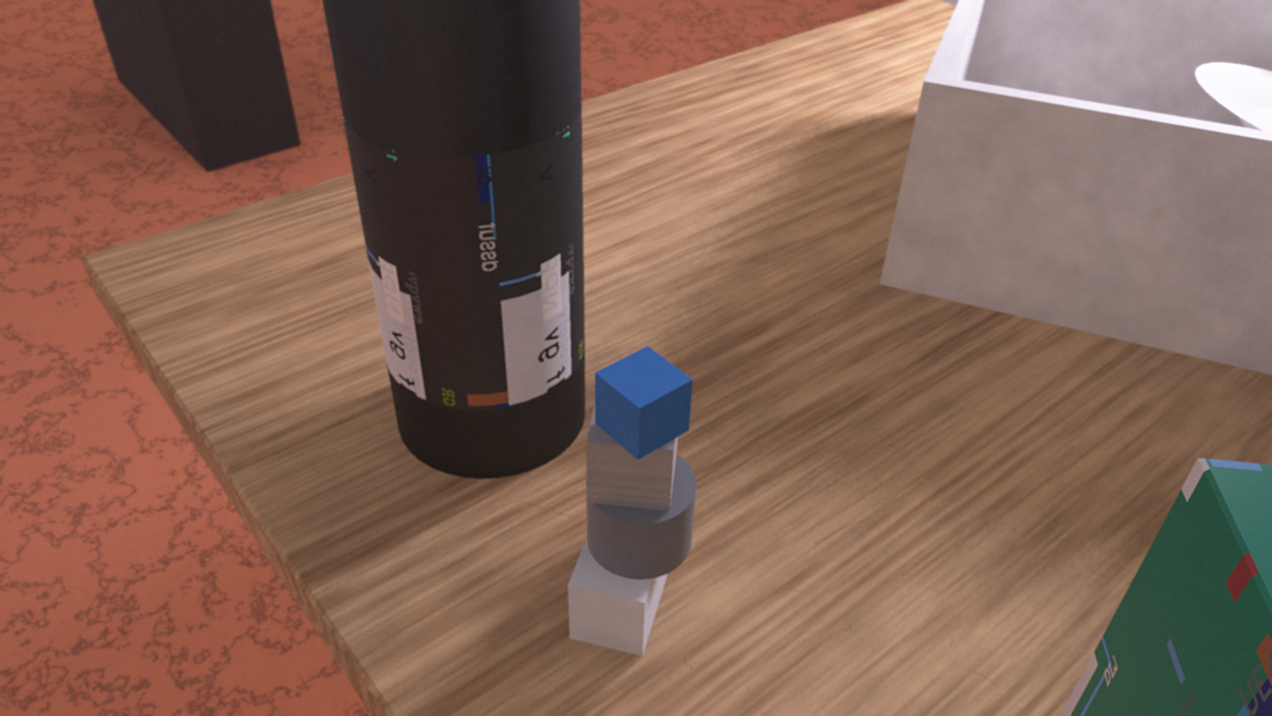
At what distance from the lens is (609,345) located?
1.648 feet

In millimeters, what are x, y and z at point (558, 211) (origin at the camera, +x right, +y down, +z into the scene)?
(-29, -55, 364)

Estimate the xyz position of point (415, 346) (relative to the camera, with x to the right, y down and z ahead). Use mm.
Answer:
(-88, -5, 388)

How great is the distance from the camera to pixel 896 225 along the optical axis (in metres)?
0.528

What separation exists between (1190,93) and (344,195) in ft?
1.866

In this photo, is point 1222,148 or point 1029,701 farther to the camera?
point 1222,148

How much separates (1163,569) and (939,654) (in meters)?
0.174

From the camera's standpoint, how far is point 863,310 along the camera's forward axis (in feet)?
1.745

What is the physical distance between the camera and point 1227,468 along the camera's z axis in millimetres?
188

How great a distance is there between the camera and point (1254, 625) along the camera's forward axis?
0.547ft

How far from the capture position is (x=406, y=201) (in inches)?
13.53

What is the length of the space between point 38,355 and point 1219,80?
1646 millimetres

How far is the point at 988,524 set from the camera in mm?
413

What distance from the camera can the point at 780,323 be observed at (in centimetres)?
52.0

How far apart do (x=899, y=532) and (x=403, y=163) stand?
247 mm

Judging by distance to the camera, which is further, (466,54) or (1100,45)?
(1100,45)
